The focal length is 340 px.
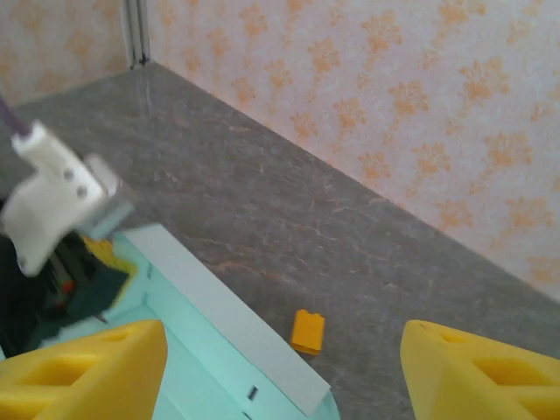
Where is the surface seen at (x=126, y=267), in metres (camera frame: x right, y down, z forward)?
(-0.128, 0.049, 0.277)

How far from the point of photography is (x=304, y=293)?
41.9 cm

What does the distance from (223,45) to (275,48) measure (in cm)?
11.8

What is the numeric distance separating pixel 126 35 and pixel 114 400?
2.687 ft

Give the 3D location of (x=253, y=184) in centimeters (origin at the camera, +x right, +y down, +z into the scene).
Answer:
(-4.7, -3.6, 53.2)

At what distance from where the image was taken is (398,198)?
22.16 inches

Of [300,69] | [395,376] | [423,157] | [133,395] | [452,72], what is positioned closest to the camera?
[133,395]

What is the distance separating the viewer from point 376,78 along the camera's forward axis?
1.594ft

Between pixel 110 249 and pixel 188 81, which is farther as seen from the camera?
pixel 188 81

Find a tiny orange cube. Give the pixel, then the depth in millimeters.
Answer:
(307, 332), 370 millimeters

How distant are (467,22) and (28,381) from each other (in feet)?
1.592

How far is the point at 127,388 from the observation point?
0.073 m

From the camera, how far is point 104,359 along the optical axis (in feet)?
0.226

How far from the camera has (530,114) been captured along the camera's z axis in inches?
15.73

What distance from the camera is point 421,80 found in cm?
45.2

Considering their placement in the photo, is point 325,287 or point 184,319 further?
point 325,287

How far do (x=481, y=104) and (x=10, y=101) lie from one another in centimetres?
76.8

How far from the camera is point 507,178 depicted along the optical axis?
0.450 metres
